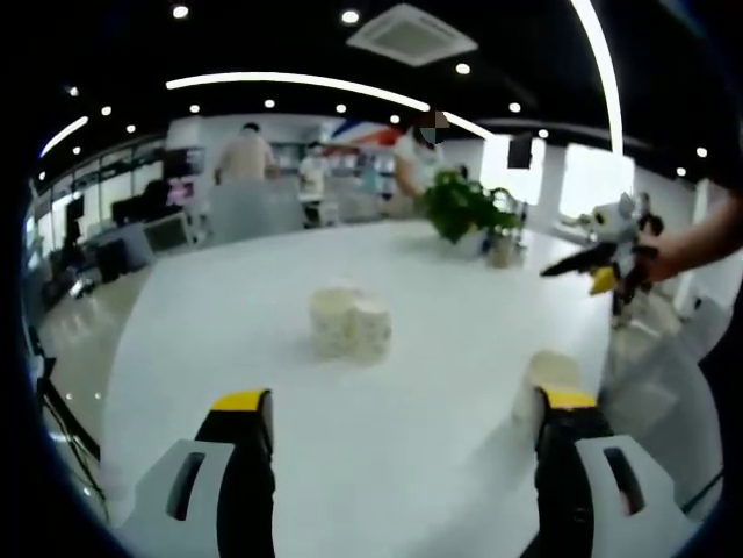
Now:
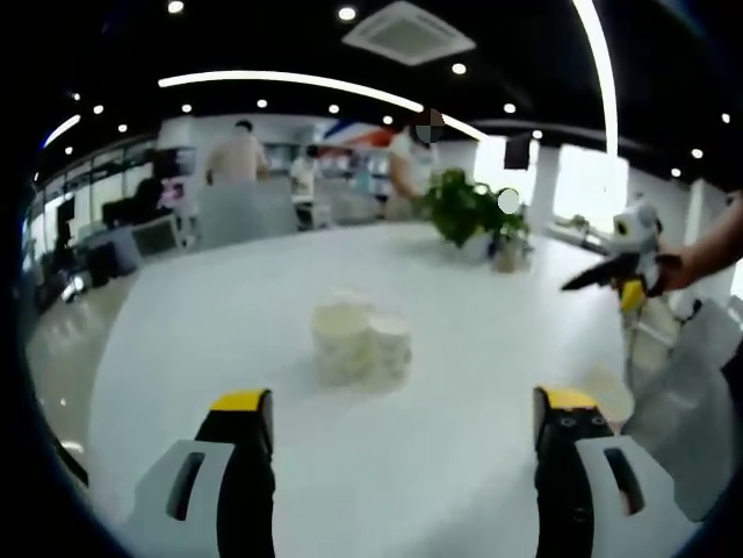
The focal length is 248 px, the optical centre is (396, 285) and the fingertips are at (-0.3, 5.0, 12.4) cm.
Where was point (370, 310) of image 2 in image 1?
[358, 294]
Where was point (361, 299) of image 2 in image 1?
[353, 285]
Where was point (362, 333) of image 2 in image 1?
[348, 311]
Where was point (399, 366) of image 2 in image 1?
[380, 341]
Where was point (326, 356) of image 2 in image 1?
[321, 333]
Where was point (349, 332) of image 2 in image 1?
[338, 312]
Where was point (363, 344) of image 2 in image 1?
[350, 321]
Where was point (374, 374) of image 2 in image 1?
[360, 348]
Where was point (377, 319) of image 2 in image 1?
[363, 301]
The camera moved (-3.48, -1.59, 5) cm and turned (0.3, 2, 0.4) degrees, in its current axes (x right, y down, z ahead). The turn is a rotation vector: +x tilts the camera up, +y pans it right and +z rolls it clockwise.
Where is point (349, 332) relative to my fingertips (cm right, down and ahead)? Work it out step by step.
Match in image 1: (338, 312)
Lens distortion: small
With the camera's turn undone = (338, 312) rotated by (-0.3, -2, -0.4) degrees = (329, 314)
Parallax in x = 329 − 349 = -20 px
Pixels from centre = 329 − 396 = -67 px
Depth = (focal length × move right − pixels from centre × move ahead) ÷ parallax = (248 × (-3.48) − (-67) × 5) ÷ (-20) = (-863.04 − (-335)) ÷ (-20) = -528.04 ÷ (-20) = 26.4 cm
Right of the camera ≈ -5.2 cm
Down from the camera ≈ 5.2 cm
Offset = (right, down, depth) − fingertips = (-5.2, 5.2, 26.4) − (-0.3, 5.0, 12.4) = (-4.9, 0.2, 14.0) cm
Would closing now pinch that exact spot? no
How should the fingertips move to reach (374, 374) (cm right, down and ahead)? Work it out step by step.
Match in image 1: (360, 348)
Lens distortion: too large to triangulate
Estimated depth ≈ 29.0 cm
Right of the camera ≈ -2.8 cm
Down from the camera ≈ 11.0 cm
Offset = (right, down, depth) − fingertips = (-2.8, 11.0, 29.0) − (-0.3, 5.0, 12.4) = (-2.5, 6.0, 16.6) cm
Would closing now pinch that exact spot? no
